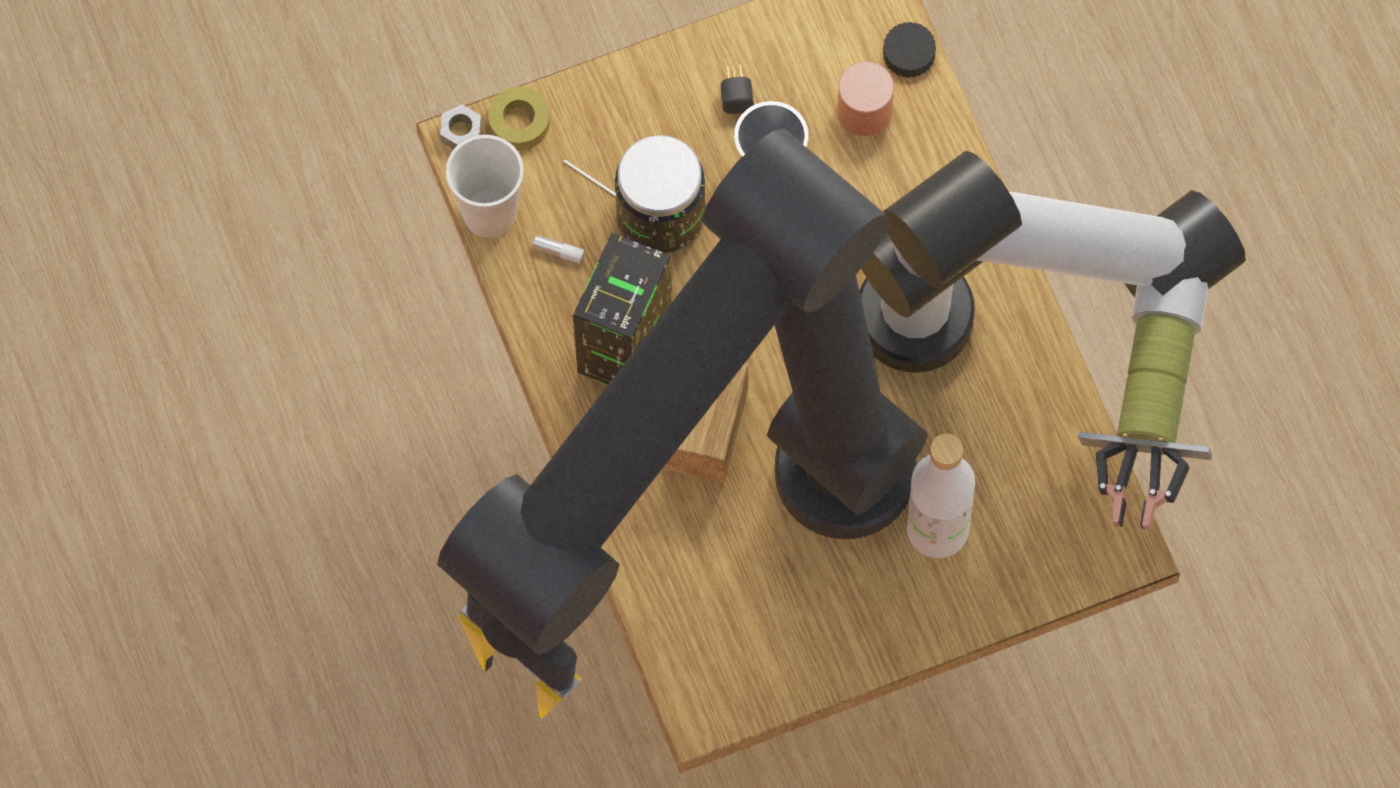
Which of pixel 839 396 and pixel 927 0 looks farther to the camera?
pixel 927 0

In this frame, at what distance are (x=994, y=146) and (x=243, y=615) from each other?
99.4cm

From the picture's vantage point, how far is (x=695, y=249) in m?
5.129

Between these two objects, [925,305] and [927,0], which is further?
[927,0]

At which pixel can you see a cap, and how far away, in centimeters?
(909,49), 518.0 centimeters

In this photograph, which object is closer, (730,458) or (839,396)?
(839,396)

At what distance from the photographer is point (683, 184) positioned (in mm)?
5038

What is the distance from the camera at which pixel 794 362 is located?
456.9cm

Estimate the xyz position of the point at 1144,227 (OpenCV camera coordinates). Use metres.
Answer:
(0.422, -0.158, 4.916)

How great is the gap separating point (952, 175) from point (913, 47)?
45.3 centimetres

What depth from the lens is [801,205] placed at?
4.217m

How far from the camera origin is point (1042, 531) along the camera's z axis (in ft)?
16.486

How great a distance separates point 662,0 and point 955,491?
3.897ft

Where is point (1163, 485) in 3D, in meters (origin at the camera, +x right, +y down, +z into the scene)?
(0.508, 0.100, 5.683)

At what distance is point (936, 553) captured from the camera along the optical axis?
500.4 centimetres

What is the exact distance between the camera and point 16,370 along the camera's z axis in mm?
5738

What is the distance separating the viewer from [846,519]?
499.4 centimetres

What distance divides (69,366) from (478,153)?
843 millimetres

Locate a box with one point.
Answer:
(620, 306)
